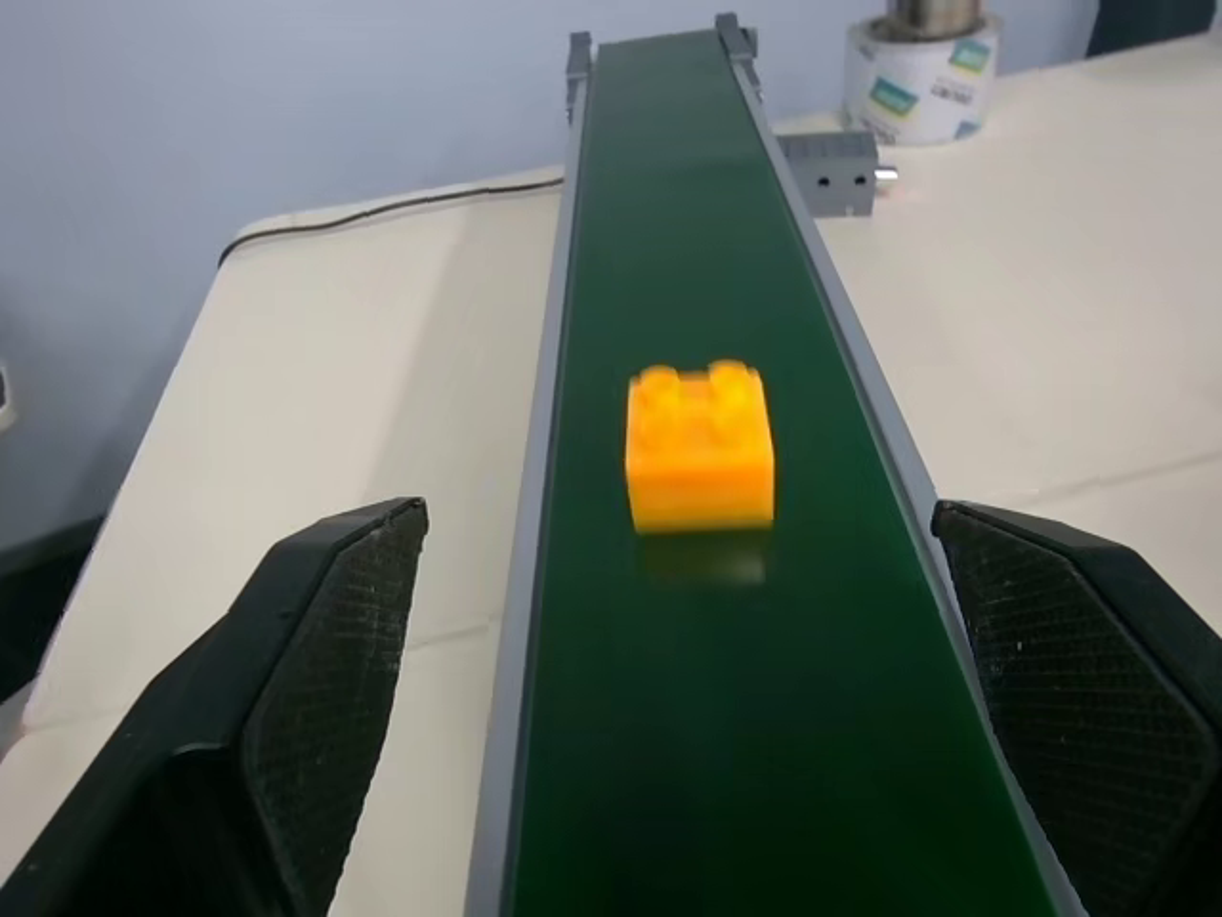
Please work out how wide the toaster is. Toaster not visible.
